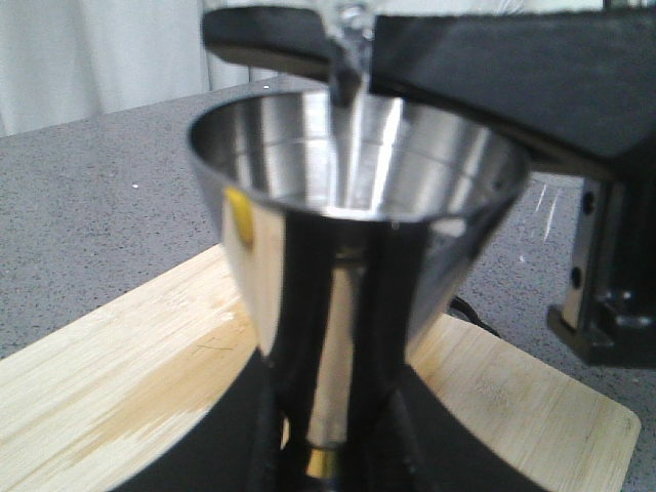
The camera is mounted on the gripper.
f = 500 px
What's the straight distance from point 42,176 over to point 463,158?
a: 33 inches b: 10 inches c: 18 inches
Answer:
c
What is the distance between the camera and point 410,157?
a: 4 inches b: 3 inches c: 2 inches d: 7 inches
Answer:
a
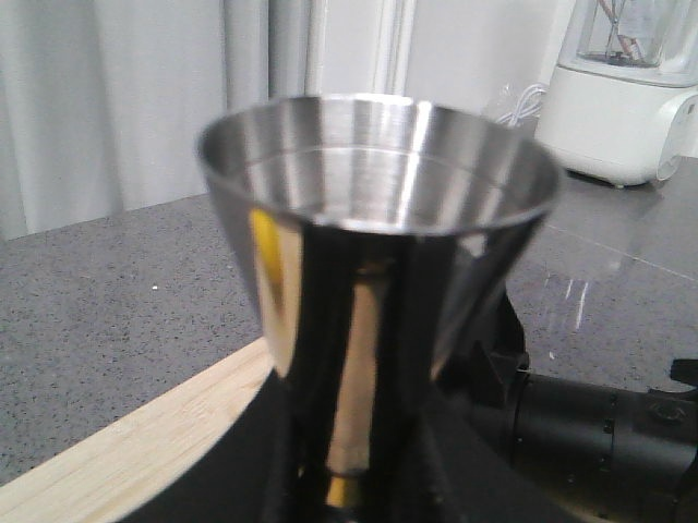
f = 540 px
What's the straight distance from point 65,87 over to point 206,330?
a: 11 inches b: 19 inches
Answer:
a
What is the distance between the camera and point 600,354?
a: 3 inches b: 9 inches c: 5 inches d: 18 inches
Answer:
d
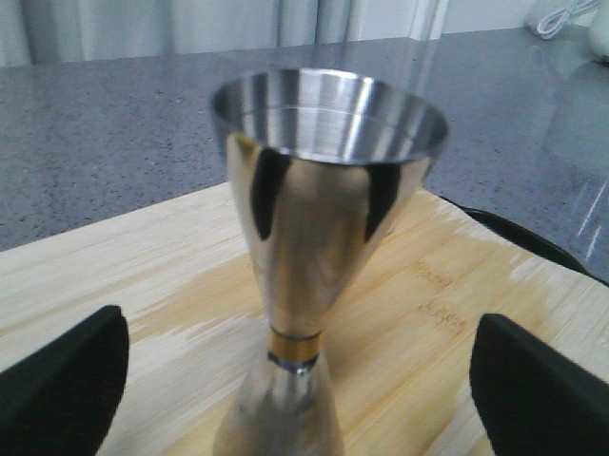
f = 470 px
What's the straight distance from point 50,351 over to point 437,246?
a: 30 inches b: 20 inches c: 8 inches d: 13 inches
Answer:
c
What is the distance between the camera and point 49,15?
a: 12 inches b: 28 inches c: 8 inches d: 19 inches
Answer:
d
